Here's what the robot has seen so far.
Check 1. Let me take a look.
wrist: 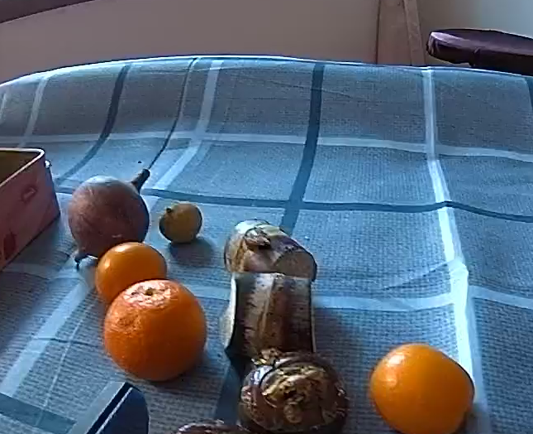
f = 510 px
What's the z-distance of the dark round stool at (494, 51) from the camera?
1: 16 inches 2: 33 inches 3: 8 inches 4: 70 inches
4: 70 inches
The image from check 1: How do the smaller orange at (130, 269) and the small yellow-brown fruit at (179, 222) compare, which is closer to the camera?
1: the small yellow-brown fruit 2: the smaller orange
2: the smaller orange
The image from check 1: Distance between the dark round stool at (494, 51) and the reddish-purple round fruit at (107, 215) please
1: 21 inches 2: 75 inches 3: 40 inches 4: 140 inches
2: 75 inches
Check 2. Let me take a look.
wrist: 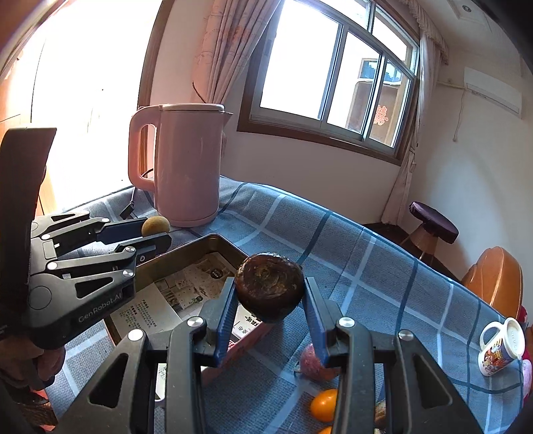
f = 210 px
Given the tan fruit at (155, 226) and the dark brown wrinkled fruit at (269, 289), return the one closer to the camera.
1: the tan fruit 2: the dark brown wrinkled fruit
2: the dark brown wrinkled fruit
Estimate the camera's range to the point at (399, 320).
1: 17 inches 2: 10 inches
2: 10 inches
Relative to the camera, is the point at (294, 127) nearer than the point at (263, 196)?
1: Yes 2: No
2: No
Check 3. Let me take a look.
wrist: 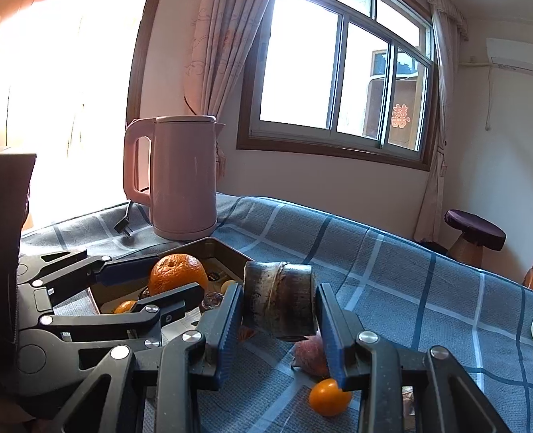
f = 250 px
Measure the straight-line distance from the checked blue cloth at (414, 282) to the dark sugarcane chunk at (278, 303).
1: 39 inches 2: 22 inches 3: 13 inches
3: 13 inches
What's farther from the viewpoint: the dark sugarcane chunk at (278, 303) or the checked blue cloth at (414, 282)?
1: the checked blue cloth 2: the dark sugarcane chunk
1: the checked blue cloth
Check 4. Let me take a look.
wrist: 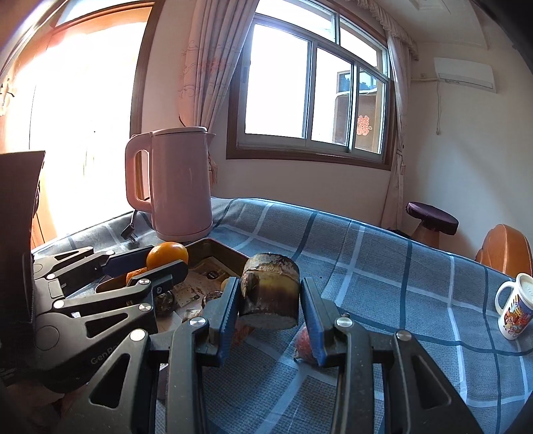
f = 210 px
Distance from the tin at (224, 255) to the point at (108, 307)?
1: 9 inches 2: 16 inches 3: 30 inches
1: 9 inches
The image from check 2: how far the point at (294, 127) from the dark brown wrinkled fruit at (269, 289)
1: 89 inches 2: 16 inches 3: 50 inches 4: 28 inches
3: 50 inches
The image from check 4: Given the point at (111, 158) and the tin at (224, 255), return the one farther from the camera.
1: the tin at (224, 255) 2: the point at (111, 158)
2: the point at (111, 158)
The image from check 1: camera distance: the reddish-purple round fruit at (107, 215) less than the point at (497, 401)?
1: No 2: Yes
1: No
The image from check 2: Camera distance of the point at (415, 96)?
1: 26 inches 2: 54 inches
2: 54 inches
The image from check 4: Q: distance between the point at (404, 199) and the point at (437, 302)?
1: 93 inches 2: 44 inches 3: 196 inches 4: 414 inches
1: 93 inches
